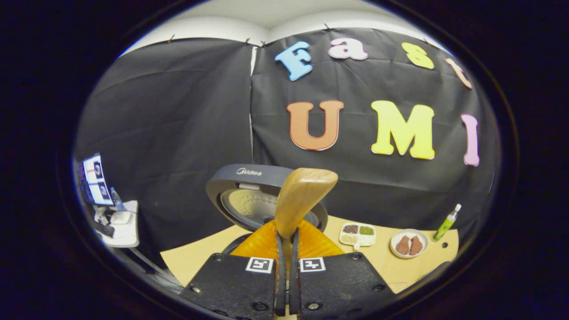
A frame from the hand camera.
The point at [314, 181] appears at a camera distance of 3.4 in.
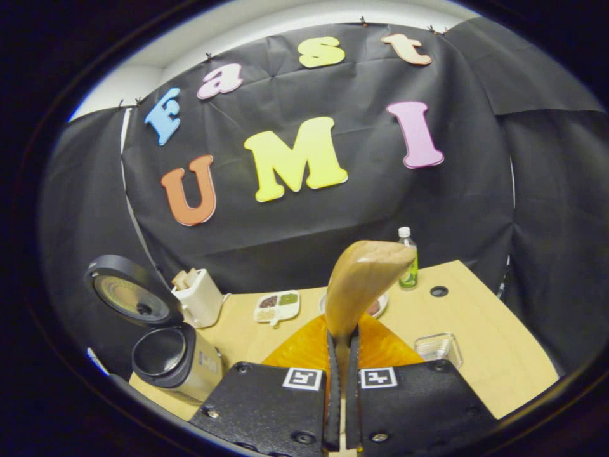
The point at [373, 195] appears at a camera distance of 26.9 in.
